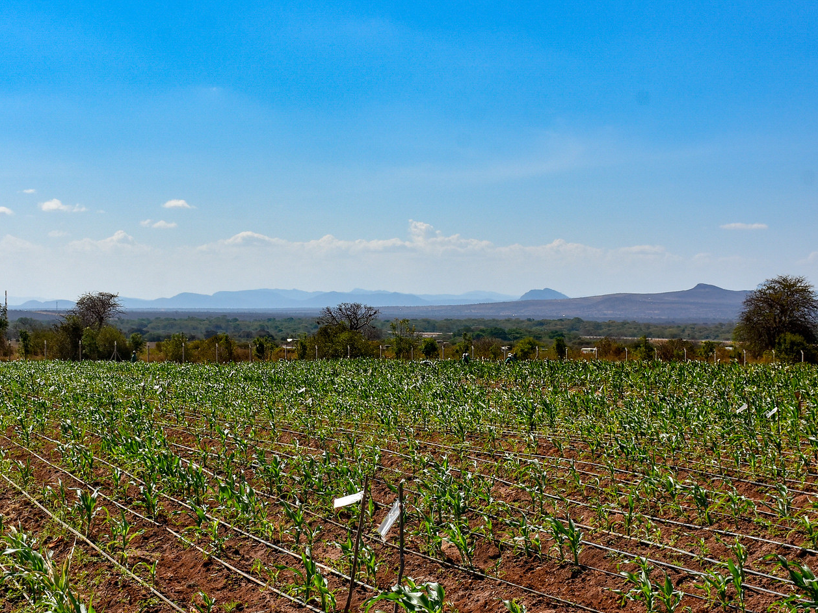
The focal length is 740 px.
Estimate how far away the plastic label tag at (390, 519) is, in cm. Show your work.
Endpoints: (400, 503), (380, 537)
Actual size ≈ 27.8 cm
Apparent size = √((400 − 380)² + (537 − 503)²) = 39 px
Depth = focal length × actual size ÷ apparent size = 740 × 27.8 ÷ 39 = 527.5 cm
